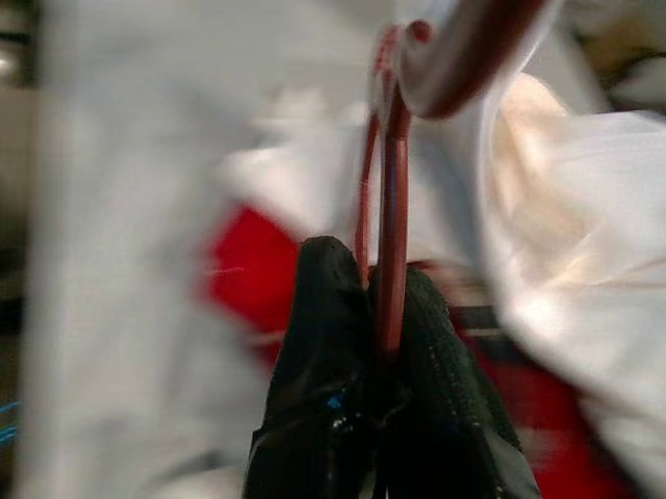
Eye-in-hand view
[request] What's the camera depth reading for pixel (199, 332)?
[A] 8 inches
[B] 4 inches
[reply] A
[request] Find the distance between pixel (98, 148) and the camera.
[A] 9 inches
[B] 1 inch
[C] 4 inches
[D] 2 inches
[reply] A
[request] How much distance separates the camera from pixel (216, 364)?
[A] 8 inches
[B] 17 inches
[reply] A
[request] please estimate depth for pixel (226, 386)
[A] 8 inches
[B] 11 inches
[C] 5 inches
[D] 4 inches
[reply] A
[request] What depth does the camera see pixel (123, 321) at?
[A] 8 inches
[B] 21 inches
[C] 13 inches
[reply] A
